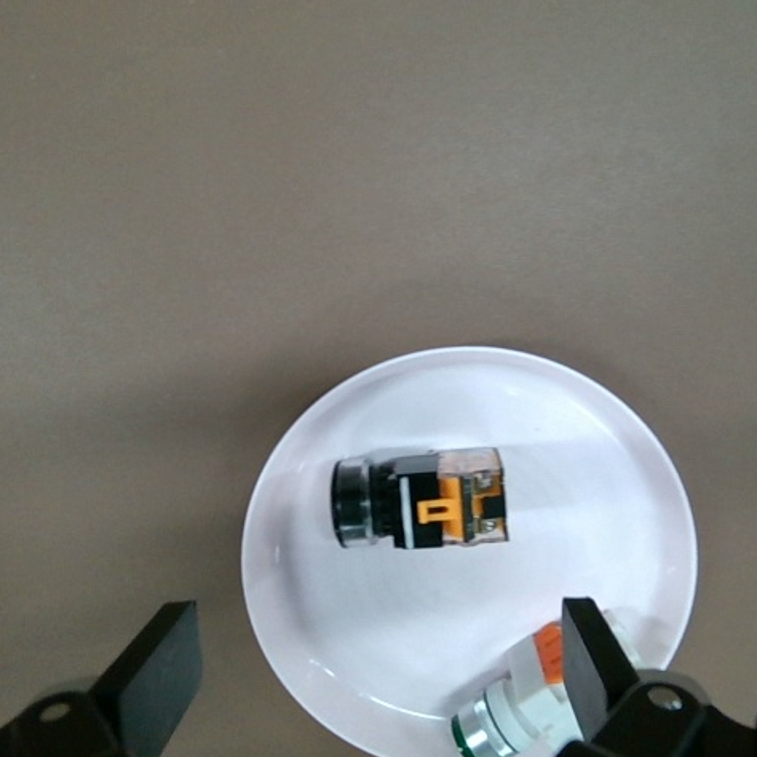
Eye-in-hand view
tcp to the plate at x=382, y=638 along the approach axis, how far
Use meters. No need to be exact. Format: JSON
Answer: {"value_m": 0.10}
